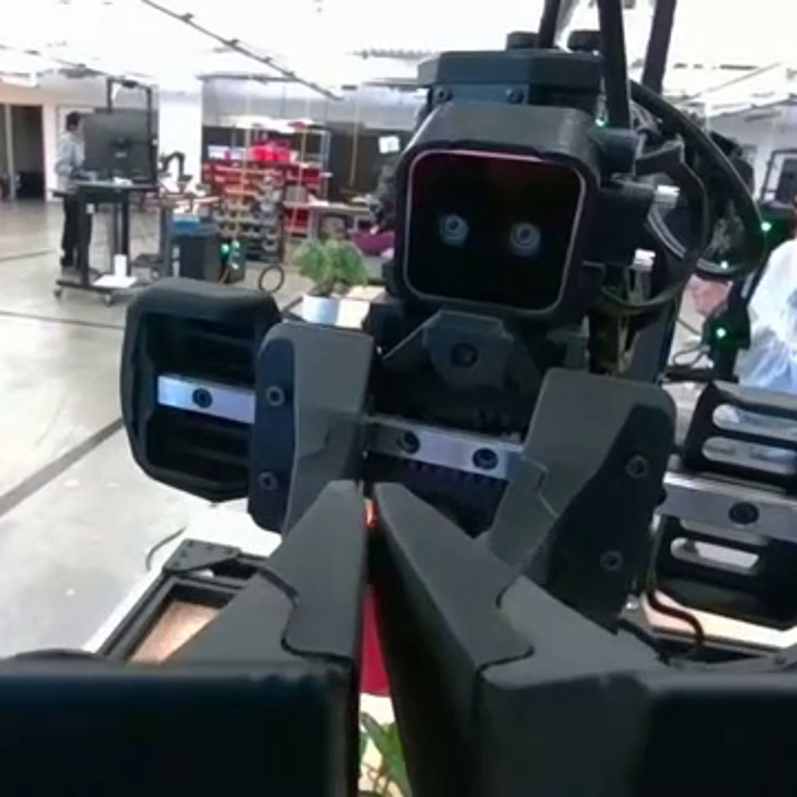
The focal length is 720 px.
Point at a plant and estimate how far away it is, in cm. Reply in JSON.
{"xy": [326, 257], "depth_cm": 185.2}
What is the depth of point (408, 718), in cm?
8.3
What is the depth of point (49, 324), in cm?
514.3
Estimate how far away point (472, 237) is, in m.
0.184
